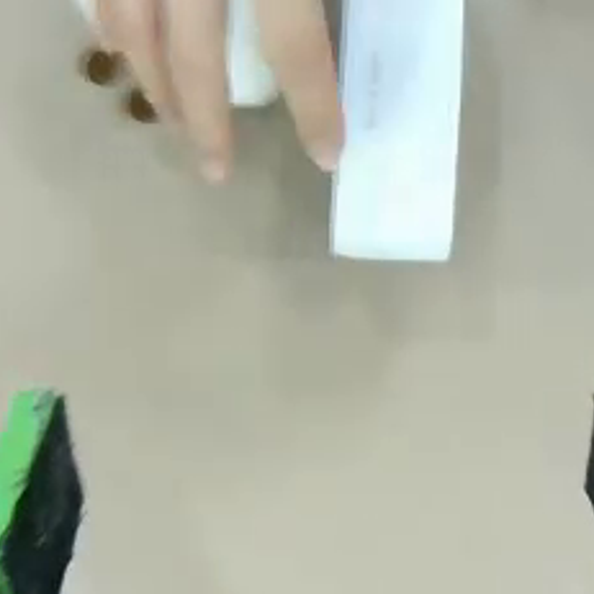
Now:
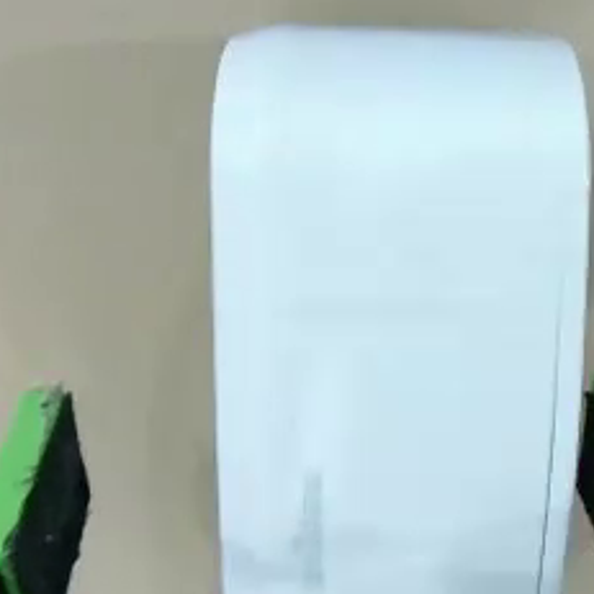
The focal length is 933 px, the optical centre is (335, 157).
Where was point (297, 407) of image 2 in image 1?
[370, 37]
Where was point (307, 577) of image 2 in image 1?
[369, 100]
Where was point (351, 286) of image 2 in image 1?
out of view
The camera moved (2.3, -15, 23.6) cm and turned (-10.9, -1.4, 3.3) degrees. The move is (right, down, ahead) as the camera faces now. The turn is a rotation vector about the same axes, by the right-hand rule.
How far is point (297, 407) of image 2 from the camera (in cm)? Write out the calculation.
Same point in image 1: (370, 37)
Lens distortion: small
Corrected for the turn = (370, 37) rotated by (10.9, 1.4, -3.3) degrees = (382, -153)
Shift in y = -153 - 407 = -560 px
Pixels from centre = -153 - 157 = -310 px
Depth = (focal length * move down - pixels from centre * move ahead) / shift = (933 * (-15) - (-310) * 23.6) / (-560) = (-13995 - (-7316)) / (-560) = -6679 / (-560) = 11.9 cm
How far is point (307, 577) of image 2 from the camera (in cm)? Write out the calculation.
Same point in image 1: (369, 100)
Lens distortion: too large to triangulate
Depth by eye ~ 12.0 cm
